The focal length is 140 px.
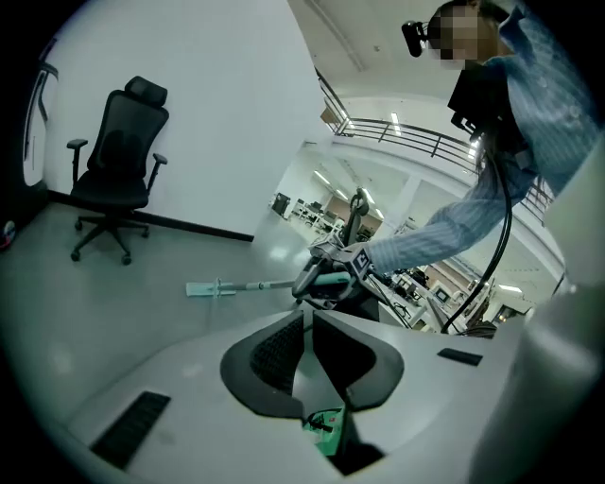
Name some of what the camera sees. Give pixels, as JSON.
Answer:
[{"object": "white wall", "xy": [218, 112]}]

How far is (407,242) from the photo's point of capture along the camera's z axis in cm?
30.4

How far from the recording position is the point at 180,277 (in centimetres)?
85.2

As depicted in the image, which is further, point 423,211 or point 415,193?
point 423,211

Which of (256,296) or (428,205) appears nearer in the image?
(256,296)

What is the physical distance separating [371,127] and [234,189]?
392.7 centimetres

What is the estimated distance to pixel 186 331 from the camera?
58.6cm

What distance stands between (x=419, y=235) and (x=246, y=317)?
1131 mm

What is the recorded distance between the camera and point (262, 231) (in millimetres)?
2712

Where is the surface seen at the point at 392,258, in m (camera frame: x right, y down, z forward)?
(0.215, 0.043, 0.318)

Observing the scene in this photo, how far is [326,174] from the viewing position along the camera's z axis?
16.817ft

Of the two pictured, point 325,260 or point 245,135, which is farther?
point 245,135

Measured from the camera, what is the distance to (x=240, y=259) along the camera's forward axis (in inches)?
60.72

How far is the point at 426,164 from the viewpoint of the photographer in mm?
2019

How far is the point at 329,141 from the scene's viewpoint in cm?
355.0

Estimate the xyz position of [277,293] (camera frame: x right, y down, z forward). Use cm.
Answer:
(-28.1, 53.5, 138.9)

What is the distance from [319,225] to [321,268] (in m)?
5.131

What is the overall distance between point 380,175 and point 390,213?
1374 millimetres
